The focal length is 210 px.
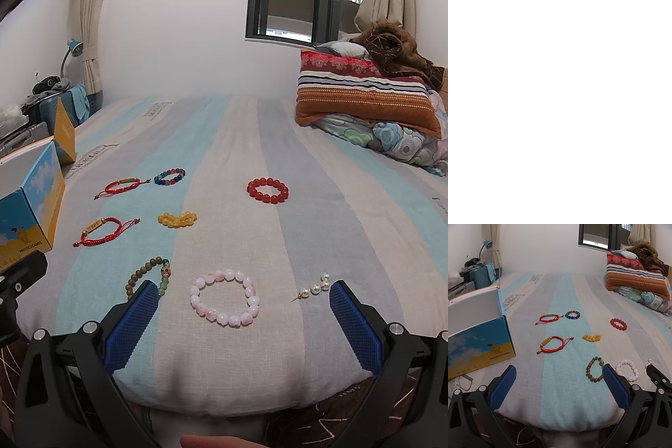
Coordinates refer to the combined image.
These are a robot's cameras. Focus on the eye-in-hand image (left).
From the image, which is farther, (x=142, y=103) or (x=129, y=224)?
(x=142, y=103)

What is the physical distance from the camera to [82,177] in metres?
0.435

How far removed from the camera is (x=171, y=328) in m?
0.193

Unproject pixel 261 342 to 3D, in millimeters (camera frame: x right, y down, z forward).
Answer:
(34, 116, 182)

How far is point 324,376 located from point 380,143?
3.002ft

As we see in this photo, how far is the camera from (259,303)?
211mm

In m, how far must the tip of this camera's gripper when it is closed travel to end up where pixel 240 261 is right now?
0.131

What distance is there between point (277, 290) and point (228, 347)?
0.087 meters

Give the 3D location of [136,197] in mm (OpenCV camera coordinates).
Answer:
(-161, -47, 363)

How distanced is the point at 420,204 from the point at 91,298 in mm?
694

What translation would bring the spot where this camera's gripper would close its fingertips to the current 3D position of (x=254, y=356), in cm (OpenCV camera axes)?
(1.1, 8.9, 4.3)

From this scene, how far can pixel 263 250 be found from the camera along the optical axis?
0.896 feet

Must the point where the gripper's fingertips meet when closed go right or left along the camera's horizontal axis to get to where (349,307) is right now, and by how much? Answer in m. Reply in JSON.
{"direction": "right", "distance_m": 0.041}

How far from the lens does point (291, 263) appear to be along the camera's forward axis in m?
0.256

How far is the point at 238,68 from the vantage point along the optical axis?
102.4cm

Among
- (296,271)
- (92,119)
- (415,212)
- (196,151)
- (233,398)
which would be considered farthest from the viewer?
(92,119)

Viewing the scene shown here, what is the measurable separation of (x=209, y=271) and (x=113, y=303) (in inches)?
4.87

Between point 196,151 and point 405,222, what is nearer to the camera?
point 405,222

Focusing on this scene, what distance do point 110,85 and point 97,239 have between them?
4.572ft

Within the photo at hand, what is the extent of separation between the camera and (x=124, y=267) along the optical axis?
24.9cm

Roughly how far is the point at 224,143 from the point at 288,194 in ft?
1.051

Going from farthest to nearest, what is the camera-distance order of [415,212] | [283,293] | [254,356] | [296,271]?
[415,212] → [296,271] → [283,293] → [254,356]

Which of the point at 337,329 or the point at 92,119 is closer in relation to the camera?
the point at 337,329

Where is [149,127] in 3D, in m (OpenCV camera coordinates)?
(-0.315, -0.391, 0.774)

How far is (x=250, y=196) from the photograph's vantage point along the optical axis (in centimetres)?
37.0

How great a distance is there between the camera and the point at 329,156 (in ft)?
1.876

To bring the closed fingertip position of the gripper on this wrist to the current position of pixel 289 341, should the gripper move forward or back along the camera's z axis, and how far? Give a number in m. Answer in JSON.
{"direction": "forward", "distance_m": 0.052}
